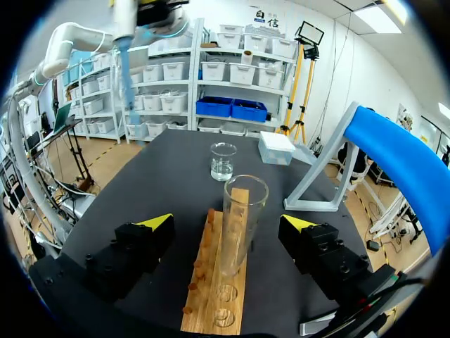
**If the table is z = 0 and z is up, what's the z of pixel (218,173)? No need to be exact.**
2cm

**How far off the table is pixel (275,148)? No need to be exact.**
6cm

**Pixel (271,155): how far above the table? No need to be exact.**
3cm

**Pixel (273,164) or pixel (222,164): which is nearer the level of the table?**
Pixel (273,164)

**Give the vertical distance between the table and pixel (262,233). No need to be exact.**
0cm

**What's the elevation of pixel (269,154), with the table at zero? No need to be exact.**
3cm

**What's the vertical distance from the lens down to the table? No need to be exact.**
25cm

